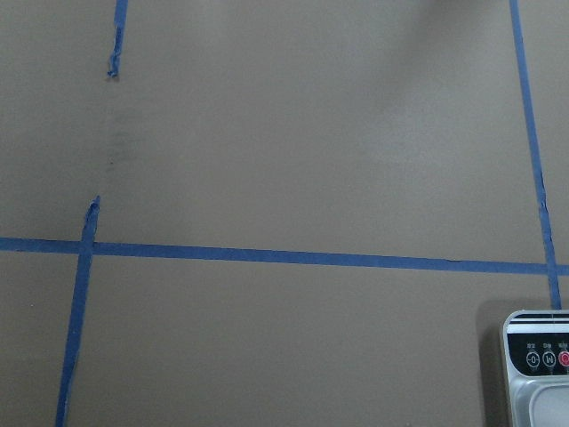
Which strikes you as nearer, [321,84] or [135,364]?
[135,364]

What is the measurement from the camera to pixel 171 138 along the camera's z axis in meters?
0.35

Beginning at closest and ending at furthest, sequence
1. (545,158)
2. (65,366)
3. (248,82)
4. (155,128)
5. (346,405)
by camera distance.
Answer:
1. (65,366)
2. (346,405)
3. (155,128)
4. (248,82)
5. (545,158)

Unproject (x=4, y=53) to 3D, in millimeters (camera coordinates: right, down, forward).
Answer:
(-237, -137, 347)

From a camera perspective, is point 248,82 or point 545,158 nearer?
point 248,82

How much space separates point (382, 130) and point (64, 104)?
0.28 metres

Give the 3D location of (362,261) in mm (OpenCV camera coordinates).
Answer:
(66, 38, 351)

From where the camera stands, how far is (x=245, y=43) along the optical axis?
0.38 meters

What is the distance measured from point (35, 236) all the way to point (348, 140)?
0.27 meters

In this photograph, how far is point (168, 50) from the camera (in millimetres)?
369

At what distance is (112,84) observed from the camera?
1.163 feet

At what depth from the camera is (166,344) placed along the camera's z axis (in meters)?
0.31

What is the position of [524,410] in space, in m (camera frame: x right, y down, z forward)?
(0.181, 0.147, 0.310)

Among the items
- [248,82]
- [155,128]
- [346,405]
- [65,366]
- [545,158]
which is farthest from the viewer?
[545,158]

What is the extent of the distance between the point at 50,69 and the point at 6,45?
0.04 metres

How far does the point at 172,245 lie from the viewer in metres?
0.33

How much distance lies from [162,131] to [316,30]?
0.579ft

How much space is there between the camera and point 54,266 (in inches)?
12.37

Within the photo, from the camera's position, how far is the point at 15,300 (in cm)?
30.5

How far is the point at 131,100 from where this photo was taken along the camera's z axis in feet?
1.16

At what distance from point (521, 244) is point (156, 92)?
1.158ft

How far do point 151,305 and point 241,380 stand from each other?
0.293ft

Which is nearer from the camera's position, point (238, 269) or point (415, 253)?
point (238, 269)
